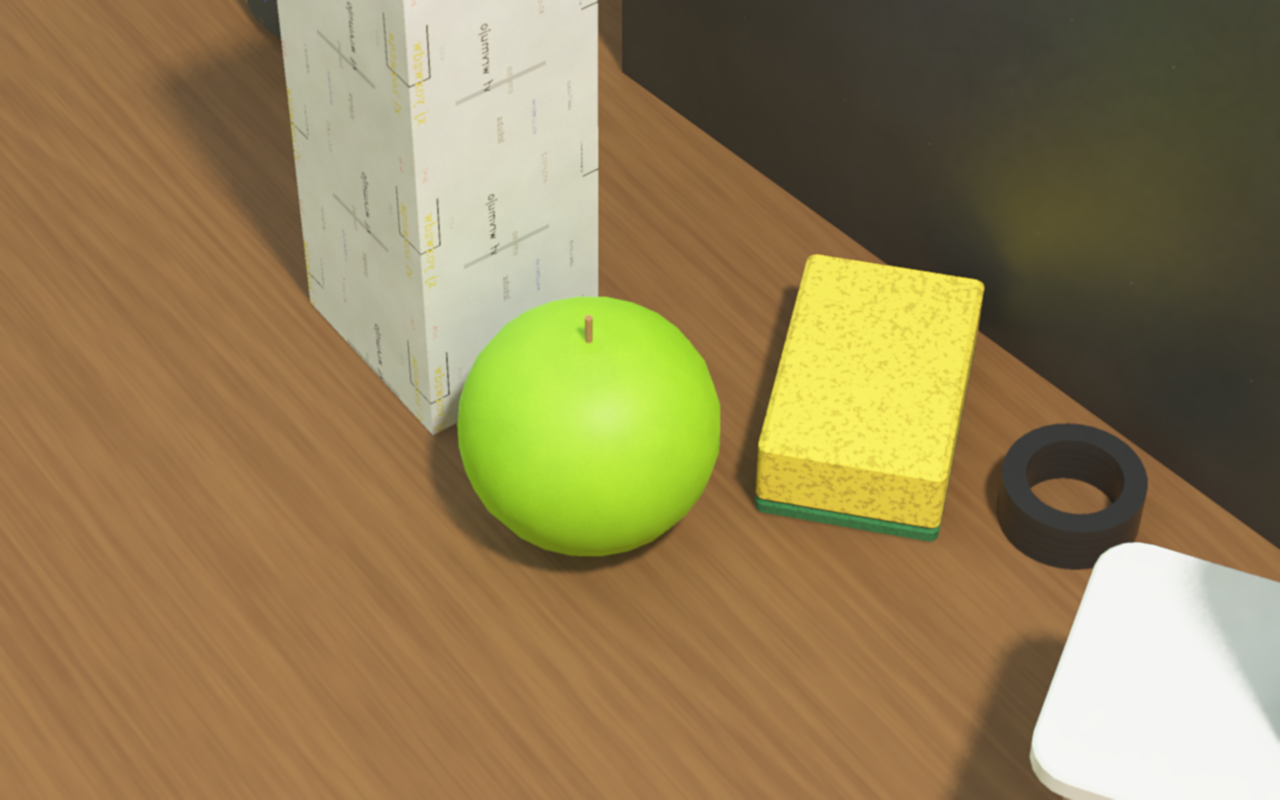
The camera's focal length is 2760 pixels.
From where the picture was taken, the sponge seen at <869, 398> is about nine hundred one millimetres away.
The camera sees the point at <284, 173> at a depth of one thousand twenty-one millimetres.
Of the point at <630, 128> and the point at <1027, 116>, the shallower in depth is the point at <1027, 116>.
